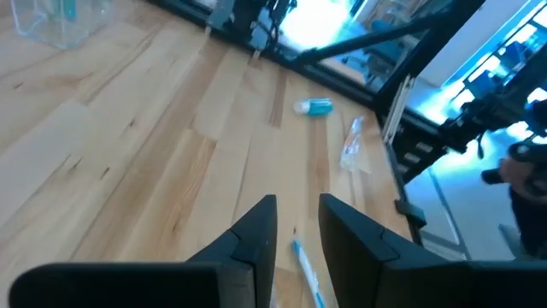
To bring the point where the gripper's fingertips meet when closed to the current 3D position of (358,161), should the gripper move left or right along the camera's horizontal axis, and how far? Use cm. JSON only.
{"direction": "right", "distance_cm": 13.7}

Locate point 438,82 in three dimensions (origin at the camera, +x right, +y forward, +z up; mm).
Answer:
(2309, 3896, 1050)

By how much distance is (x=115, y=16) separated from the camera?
460 millimetres

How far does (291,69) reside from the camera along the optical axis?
610mm

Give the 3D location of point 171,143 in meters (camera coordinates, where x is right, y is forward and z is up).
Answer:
(-0.127, 0.338, 0.016)

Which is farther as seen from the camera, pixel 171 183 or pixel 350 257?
pixel 171 183

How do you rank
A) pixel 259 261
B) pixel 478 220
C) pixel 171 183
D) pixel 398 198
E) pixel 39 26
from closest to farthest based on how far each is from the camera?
pixel 259 261 < pixel 171 183 < pixel 39 26 < pixel 398 198 < pixel 478 220

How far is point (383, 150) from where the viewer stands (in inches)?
21.86

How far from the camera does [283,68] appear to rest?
602mm

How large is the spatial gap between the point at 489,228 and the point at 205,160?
8.803 feet

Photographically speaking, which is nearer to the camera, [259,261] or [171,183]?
[259,261]

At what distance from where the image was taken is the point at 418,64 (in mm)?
572

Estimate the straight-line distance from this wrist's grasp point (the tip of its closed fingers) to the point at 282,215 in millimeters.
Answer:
236

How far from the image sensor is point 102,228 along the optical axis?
0.796ft

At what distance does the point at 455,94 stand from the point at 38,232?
4.625 meters

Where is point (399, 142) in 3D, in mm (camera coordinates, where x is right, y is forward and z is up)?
(315, 700, 36)

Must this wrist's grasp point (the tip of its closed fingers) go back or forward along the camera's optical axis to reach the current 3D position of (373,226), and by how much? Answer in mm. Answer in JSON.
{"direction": "back", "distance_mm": 33}

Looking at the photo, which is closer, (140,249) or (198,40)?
(140,249)

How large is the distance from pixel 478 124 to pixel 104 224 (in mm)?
769

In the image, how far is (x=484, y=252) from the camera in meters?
1.968

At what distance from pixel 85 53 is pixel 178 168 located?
0.221 metres

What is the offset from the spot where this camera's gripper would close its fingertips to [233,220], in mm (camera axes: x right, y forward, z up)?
(-56, 196, -51)

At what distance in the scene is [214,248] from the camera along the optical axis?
64 mm

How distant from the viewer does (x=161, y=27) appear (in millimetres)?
498

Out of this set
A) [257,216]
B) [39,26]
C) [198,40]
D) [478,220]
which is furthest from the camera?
[478,220]

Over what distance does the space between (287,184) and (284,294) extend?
0.472 feet

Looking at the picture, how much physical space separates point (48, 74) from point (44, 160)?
0.426 feet
